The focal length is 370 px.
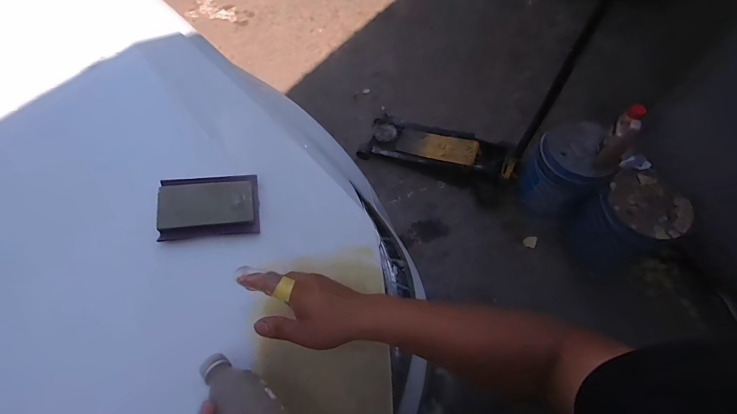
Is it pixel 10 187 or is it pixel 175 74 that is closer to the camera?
pixel 10 187

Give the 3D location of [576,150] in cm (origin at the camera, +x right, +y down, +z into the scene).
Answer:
(79.5, -21.8, 142.1)

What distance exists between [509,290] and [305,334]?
4.109 ft

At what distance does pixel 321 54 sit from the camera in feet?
7.023

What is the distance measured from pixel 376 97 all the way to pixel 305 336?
1.684 m

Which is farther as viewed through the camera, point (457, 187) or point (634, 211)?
point (457, 187)

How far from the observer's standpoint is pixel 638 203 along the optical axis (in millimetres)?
1296

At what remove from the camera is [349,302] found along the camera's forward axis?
0.416 metres

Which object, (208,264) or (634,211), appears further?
(634,211)

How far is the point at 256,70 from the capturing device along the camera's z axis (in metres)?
2.056

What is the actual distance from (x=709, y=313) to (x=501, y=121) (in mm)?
1283

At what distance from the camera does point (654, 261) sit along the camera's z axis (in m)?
1.612

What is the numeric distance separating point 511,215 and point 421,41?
129.2 cm

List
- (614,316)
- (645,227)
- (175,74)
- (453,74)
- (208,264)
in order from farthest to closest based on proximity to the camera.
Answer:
(453,74) > (614,316) > (645,227) > (208,264) > (175,74)

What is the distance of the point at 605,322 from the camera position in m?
1.487

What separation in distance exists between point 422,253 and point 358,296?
1162 millimetres

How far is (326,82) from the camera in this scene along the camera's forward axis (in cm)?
190.5

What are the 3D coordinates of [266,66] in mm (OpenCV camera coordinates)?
(-578, -799, 2090)

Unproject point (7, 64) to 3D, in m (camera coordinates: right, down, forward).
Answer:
(-0.877, -0.347, 0.884)

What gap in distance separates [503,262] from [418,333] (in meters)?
1.192

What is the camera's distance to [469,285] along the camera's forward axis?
1.496 metres

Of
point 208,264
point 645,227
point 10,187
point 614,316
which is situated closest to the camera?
point 10,187

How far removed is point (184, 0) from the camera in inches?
89.90
